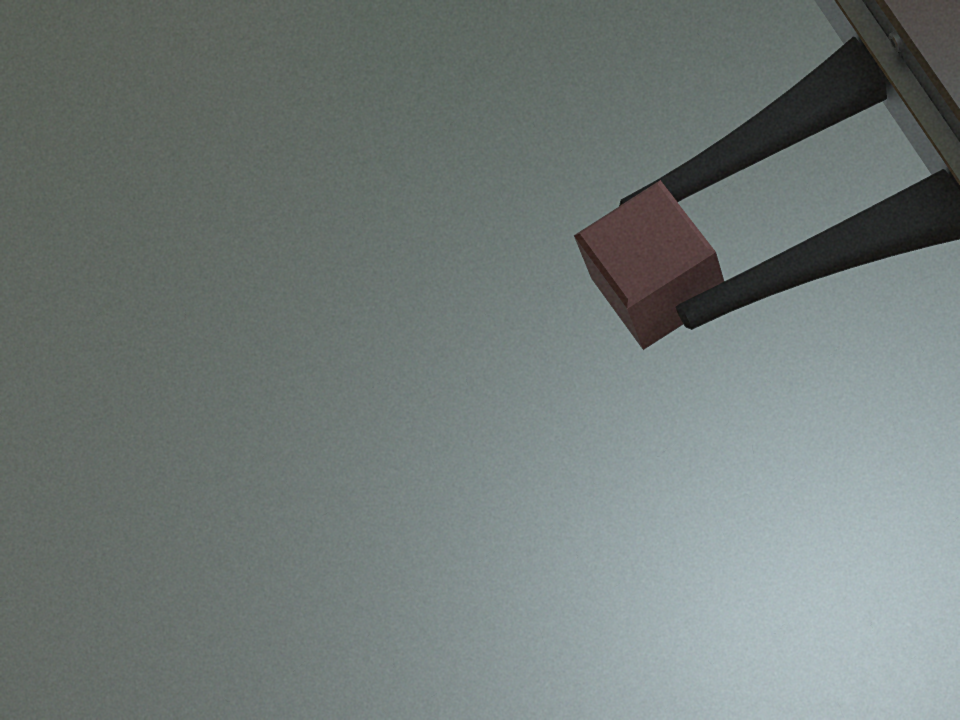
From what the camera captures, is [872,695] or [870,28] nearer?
[870,28]

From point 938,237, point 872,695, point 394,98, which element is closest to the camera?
point 938,237

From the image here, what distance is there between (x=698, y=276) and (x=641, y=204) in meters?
0.022

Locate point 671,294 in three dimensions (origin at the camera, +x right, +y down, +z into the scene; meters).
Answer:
(0.045, -0.015, 0.472)

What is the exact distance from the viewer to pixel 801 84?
490 mm

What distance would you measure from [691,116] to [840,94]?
1.161 meters

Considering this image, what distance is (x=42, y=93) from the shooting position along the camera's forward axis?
1.630 m

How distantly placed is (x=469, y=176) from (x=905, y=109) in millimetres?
1145

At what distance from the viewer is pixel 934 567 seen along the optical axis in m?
1.519

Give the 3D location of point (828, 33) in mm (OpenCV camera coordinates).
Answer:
(288, -270, 1663)

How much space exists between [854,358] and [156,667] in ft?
1.919

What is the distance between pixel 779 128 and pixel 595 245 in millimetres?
55

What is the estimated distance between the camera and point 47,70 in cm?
163.7

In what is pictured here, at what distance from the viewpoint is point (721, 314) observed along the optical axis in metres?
0.474

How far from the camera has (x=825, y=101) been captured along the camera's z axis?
48.6 centimetres

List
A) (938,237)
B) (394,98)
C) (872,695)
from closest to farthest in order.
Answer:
(938,237) < (872,695) < (394,98)

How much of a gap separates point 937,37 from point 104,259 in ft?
3.887

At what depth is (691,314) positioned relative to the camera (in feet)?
1.546

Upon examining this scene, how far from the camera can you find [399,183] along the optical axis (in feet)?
5.287

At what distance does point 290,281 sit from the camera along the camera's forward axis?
62.29 inches

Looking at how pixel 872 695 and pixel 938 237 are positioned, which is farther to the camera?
pixel 872 695

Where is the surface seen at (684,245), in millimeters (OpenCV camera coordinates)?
(48, -27, 469)
